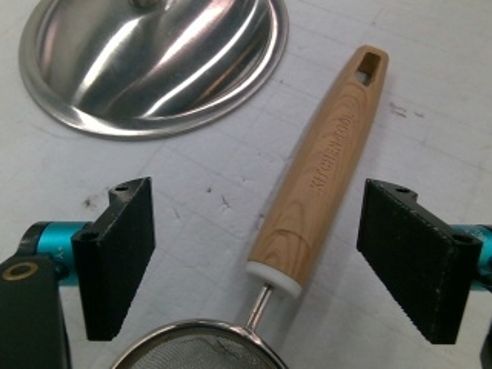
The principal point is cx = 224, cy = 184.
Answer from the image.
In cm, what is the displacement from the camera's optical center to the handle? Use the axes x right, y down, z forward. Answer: (2.3, 1.6, 11.4)
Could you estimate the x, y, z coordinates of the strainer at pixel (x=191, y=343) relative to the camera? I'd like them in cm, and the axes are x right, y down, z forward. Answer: (-1.1, 5.3, 11.2)
